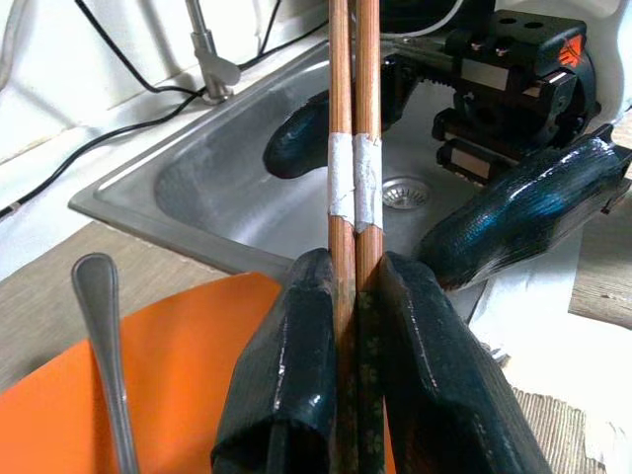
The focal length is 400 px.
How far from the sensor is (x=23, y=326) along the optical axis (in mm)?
282

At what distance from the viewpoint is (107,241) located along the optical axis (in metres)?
0.347

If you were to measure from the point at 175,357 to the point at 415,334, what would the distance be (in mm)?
156

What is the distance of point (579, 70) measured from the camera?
0.449 ft

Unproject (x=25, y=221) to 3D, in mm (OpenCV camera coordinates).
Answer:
(-296, -19, 392)

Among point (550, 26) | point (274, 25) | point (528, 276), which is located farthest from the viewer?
point (274, 25)

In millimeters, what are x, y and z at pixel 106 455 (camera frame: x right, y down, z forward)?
(-92, 91, 168)

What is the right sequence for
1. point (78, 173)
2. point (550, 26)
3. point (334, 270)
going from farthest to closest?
point (78, 173)
point (550, 26)
point (334, 270)

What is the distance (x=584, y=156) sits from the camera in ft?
0.373

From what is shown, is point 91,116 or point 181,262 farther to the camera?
point 91,116

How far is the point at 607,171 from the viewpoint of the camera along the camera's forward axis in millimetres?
114

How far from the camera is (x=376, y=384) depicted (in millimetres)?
86

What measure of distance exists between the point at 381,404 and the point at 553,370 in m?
0.165

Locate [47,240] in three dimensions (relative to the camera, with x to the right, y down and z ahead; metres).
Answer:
(-0.253, 0.000, 0.364)

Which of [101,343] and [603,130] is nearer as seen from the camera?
[603,130]

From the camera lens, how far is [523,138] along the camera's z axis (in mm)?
148

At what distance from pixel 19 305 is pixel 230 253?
0.540 ft

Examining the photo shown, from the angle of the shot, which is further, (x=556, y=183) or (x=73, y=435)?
(x=73, y=435)

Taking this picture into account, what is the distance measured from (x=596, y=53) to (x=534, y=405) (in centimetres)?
15.6

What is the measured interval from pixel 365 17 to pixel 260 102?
1.596ft

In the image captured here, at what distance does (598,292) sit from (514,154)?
14.2 centimetres

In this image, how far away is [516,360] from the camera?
0.212 meters

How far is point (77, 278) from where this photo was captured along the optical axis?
0.662ft
